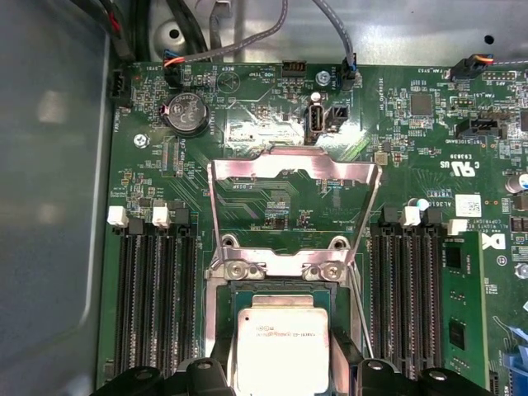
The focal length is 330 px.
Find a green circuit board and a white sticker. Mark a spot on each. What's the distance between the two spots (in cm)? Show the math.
Green circuit board: at (406, 110), depth ≈ 17.1 cm
White sticker: at (468, 206), depth ≈ 16.6 cm
Difference across the image ≈ 5.8 cm
Depth difference = 17.1 − 16.6 = 0.5 cm
Distance = √(difference across the image² + depth difference²) = √(5.8² + 0.5²) = 5.8 cm
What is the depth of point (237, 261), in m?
0.158
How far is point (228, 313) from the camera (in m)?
0.159
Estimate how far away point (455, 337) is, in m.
0.144
